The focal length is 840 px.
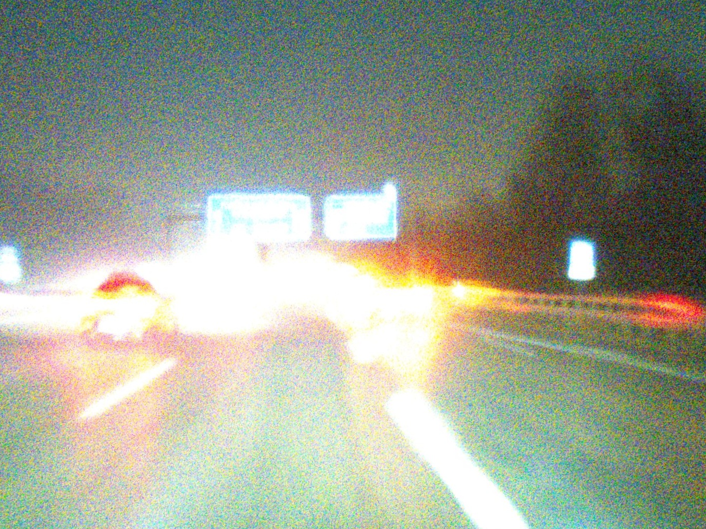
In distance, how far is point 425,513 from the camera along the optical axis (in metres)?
5.73

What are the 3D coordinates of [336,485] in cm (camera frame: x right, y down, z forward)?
(-13, 162, 646)

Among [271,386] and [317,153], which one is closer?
[271,386]

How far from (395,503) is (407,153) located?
7226cm

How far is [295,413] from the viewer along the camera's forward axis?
31.8 feet

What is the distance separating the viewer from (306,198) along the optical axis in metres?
77.4

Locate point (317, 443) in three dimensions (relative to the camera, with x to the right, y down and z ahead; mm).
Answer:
(-345, 1635, 8030)

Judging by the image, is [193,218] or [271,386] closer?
[271,386]

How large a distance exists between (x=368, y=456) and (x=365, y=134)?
232 feet

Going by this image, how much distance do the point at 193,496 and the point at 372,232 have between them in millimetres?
71777

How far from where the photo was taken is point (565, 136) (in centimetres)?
3169

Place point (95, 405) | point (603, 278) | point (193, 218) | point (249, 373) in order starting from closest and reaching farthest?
point (95, 405), point (249, 373), point (603, 278), point (193, 218)

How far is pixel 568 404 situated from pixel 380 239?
66.9 m

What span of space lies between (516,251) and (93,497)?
27.5 metres

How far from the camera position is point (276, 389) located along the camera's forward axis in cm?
1186

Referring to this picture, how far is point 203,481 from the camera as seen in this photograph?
21.2 feet

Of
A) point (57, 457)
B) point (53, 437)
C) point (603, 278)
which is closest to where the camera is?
point (57, 457)

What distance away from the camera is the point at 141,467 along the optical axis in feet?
22.9

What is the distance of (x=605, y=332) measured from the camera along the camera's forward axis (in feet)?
103

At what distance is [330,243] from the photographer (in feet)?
254

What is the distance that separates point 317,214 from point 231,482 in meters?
71.3

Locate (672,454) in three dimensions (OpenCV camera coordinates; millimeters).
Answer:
(2942, 1663, 7737)

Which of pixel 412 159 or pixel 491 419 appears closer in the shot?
pixel 491 419
